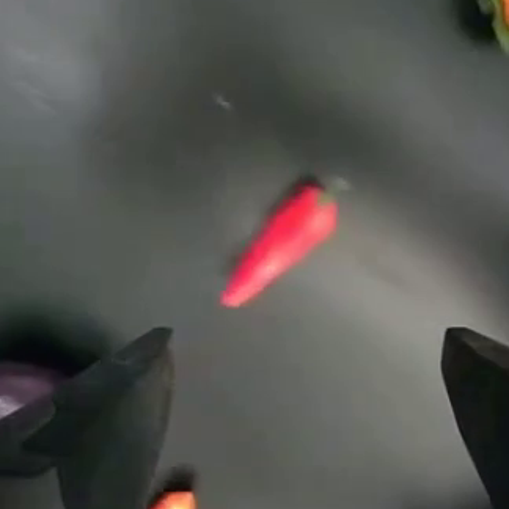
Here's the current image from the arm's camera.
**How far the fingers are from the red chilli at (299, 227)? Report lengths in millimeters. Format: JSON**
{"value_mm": 78}

